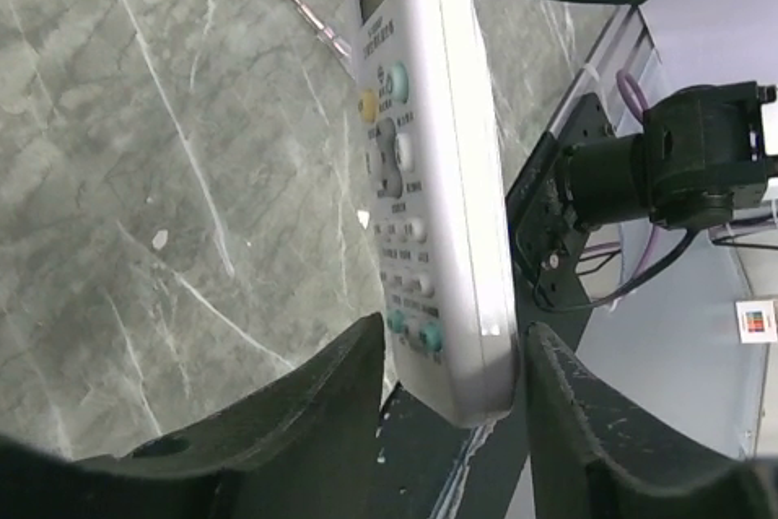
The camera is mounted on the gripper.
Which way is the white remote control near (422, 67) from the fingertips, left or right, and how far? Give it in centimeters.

Left: 0.5 centimetres.

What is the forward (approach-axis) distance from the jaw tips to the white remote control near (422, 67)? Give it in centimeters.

2.5 centimetres.

